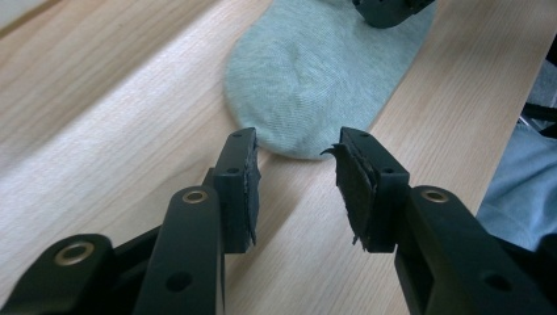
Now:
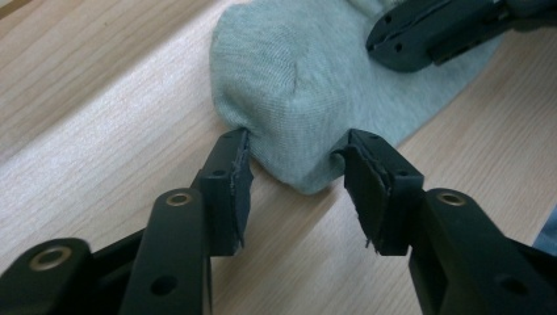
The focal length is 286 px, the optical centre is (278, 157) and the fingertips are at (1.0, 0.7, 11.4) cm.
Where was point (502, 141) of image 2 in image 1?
[455, 112]
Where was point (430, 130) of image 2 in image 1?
[398, 105]
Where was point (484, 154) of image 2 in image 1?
[442, 123]
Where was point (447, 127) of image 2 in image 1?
[411, 102]
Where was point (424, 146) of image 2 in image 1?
[395, 118]
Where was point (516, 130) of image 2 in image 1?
[464, 103]
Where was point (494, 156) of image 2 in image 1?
[450, 124]
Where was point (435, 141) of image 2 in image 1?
[403, 114]
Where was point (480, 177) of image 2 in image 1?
[441, 141]
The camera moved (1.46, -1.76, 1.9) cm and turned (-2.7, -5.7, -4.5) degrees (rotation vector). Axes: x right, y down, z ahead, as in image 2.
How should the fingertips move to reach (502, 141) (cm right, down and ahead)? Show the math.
In image 1: (455, 112)
Lens distortion: small
Corrected for the turn = (455, 112) rotated by (2.7, 5.7, 4.5) degrees = (503, 111)
Parallax in y = 111 − 141 = -30 px
Pixels from centre = 111 − 157 = -46 px
Depth = (focal length × move down − pixels from centre × move ahead) ÷ parallax = (286 × (-1.76) − (-46) × 1.9) ÷ (-30) = (-503.36 − (-87.4)) ÷ (-30) = -415.96 ÷ (-30) = 13.9 cm
Right of the camera = (x − centre x) × depth ÷ focal length = (502 − 278) × 13.9 ÷ 286 = 10.9 cm
Down from the camera = (y − centre y) × depth ÷ focal length = (141 − 157) × 13.9 ÷ 286 = -0.8 cm
Offset = (right, down, depth) − fingertips = (10.9, -0.8, 13.9) − (1.0, 0.7, 11.4) = (9.9, -1.5, 2.5) cm
If I closed now, would that point be between the fingertips? no
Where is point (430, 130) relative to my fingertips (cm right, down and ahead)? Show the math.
In image 1: (398, 105)
Lens distortion: small
Corrected for the turn = (398, 105) rotated by (2.7, 5.7, 4.5) degrees = (439, 99)
Parallax in y = 99 − 130 = -31 px
Pixels from centre = 99 − 157 = -58 px
Depth = (focal length × move down − pixels from centre × move ahead) ÷ parallax = (286 × (-1.76) − (-58) × 1.9) ÷ (-31) = (-503.36 − (-110.2)) ÷ (-31) = -393.16 ÷ (-31) = 12.7 cm
Right of the camera = (x − centre x) × depth ÷ focal length = (430 − 278) × 12.7 ÷ 286 = 6.7 cm
Down from the camera = (y − centre y) × depth ÷ focal length = (130 − 157) × 12.7 ÷ 286 = -1.2 cm
Offset = (right, down, depth) − fingertips = (6.7, -1.2, 12.7) − (1.0, 0.7, 11.4) = (5.7, -1.9, 1.3) cm
If I closed now, would that point be between the fingertips? no
